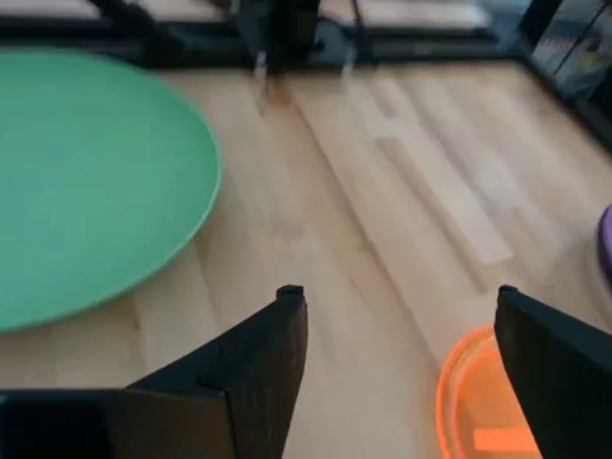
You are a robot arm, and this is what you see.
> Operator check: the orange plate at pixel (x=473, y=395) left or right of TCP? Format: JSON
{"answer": "right"}
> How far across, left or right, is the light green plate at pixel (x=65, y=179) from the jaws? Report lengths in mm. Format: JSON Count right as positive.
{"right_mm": -244}
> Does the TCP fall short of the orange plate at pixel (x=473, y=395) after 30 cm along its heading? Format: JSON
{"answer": false}
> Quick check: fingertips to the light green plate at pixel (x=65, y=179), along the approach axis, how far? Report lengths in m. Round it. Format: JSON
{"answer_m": 0.22}
